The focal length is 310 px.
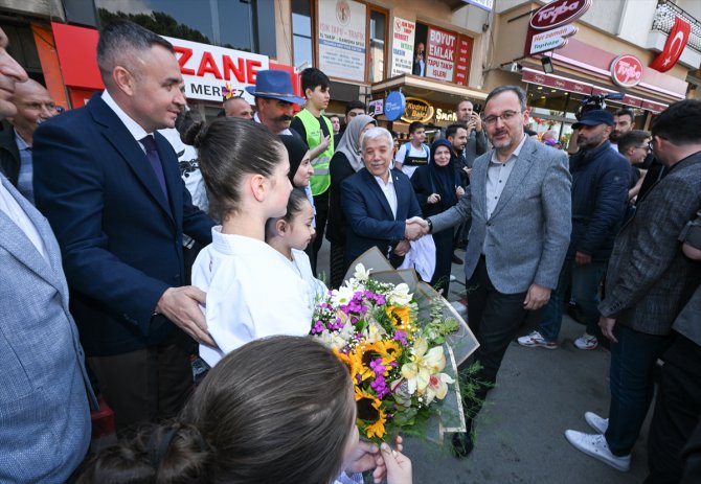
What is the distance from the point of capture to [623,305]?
169 centimetres

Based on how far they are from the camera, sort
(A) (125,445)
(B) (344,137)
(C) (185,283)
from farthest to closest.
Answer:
(B) (344,137)
(C) (185,283)
(A) (125,445)

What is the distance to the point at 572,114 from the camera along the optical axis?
1335 cm

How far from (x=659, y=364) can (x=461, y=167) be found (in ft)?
10.8

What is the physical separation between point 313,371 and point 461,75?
40.8 feet

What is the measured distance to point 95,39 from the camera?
5.41 meters

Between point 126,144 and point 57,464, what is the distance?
1.12 m

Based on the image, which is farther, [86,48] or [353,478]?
[86,48]

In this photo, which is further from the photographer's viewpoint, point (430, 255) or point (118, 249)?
point (430, 255)

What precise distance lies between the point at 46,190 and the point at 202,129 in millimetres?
594

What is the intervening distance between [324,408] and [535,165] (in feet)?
5.87

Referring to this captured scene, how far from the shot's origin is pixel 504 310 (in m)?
1.98

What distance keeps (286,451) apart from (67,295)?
915mm

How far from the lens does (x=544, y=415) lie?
2.39 m

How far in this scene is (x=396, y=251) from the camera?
261 cm

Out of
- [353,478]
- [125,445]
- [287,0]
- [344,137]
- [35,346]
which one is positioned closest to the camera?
[125,445]

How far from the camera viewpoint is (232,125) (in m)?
1.11

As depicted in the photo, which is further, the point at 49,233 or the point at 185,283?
the point at 185,283

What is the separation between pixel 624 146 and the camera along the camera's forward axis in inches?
163

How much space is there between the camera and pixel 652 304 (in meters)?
1.65

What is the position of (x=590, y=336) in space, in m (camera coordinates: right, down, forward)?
(2.52, 0.99, 3.30)

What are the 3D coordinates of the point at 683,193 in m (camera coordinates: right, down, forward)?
(1.55, -0.22, 1.47)

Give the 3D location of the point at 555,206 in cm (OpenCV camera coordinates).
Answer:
(116, -20, 179)
